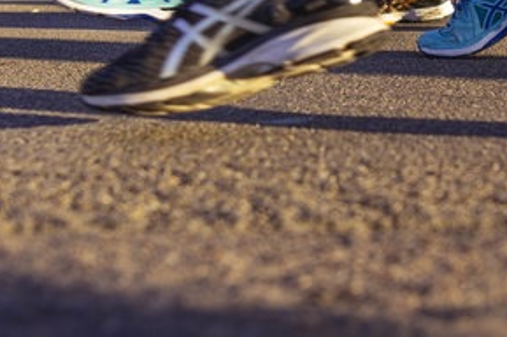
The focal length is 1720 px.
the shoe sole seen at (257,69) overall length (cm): 29
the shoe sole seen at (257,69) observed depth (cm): 160
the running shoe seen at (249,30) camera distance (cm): 160
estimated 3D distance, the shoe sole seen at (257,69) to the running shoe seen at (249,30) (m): 0.04
